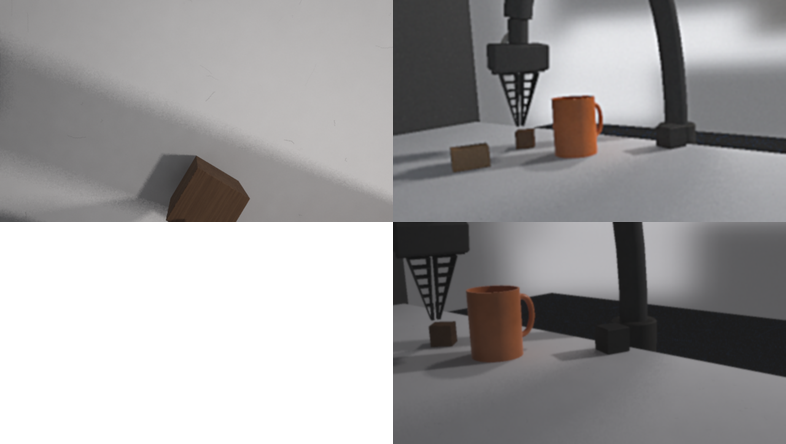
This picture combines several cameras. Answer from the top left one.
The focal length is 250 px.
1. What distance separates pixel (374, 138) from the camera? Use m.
I'd say 0.196 meters.
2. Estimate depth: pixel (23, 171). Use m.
Looks like 0.190 meters.
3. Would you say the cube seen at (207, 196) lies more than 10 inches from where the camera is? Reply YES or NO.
NO
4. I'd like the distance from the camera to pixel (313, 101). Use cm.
19.5 centimeters or so.
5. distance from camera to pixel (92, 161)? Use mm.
Around 191 millimeters.
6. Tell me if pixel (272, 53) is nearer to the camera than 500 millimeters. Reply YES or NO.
YES
